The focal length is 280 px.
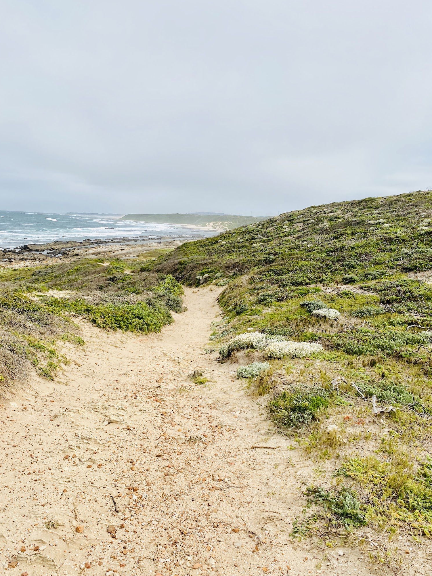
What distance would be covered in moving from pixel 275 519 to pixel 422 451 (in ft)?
9.91

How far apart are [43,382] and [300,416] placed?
22.3 ft

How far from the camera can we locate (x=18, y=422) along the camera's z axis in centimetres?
587

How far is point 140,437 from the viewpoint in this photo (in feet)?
20.4

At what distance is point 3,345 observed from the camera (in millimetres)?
7465

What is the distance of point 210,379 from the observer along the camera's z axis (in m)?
9.16

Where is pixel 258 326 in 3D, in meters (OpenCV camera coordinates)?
(1.95, 1.76, 12.63)

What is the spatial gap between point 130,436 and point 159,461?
3.36ft

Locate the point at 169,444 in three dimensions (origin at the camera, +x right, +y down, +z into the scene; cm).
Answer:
(-101, 343, 605)

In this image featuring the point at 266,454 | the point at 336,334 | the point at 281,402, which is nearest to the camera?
the point at 266,454

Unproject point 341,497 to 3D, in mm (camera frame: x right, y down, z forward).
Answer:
(1909, 3188, 4180)

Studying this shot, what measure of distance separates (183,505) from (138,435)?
2.13 metres

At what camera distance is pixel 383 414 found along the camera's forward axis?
19.8 ft

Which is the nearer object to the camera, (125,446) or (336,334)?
(125,446)

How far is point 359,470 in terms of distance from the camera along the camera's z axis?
467cm

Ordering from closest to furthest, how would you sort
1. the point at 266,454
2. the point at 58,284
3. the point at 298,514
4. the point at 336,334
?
the point at 298,514
the point at 266,454
the point at 336,334
the point at 58,284

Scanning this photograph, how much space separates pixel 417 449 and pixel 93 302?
14199mm

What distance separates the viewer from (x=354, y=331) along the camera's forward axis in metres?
10.5

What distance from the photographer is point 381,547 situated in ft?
11.5

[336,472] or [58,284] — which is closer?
[336,472]

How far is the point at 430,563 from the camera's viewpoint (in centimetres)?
330

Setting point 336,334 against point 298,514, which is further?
point 336,334

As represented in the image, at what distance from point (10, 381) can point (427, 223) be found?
28864mm
